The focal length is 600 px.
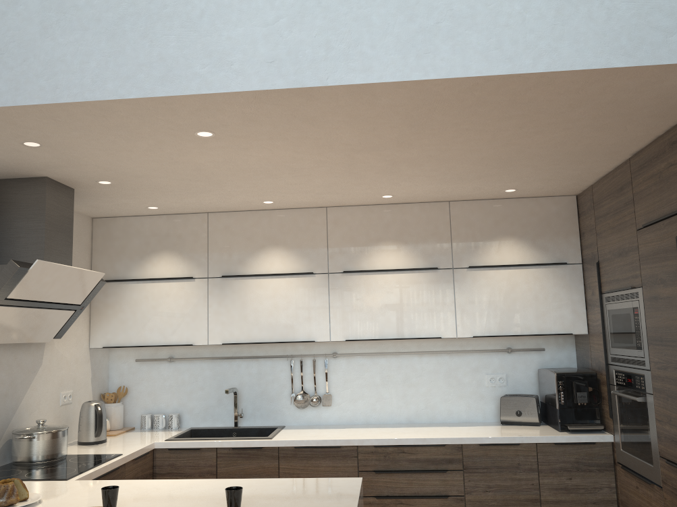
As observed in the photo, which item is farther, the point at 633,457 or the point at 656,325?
the point at 633,457

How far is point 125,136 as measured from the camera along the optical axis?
2642 mm

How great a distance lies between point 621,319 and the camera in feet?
13.9

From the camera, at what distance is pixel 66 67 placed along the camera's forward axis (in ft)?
7.42

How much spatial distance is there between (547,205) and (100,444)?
3347 millimetres

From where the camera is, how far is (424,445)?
3.71 m

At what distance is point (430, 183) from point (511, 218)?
81cm

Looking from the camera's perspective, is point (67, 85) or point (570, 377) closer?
point (67, 85)

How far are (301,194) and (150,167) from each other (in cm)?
103

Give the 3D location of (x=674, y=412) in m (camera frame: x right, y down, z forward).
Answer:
(1.58, 0.75, 2.83)

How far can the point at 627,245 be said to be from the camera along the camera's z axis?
3292mm

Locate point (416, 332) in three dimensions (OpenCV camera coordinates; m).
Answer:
(0.53, 0.54, 4.08)

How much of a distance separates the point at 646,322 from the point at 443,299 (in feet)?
4.34

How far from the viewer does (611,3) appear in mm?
2119

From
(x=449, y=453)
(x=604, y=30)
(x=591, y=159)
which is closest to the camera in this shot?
(x=604, y=30)

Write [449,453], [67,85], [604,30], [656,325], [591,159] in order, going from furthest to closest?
[449,453] → [591,159] → [656,325] → [67,85] → [604,30]

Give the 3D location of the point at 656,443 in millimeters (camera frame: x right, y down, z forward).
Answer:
(1608, 961, 3037)

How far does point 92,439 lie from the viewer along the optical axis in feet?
12.5

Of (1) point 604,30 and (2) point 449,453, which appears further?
(2) point 449,453

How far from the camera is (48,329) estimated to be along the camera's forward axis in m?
3.52

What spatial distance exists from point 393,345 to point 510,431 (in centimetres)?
100

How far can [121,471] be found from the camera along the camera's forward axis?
339cm

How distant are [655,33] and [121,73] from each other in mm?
1929
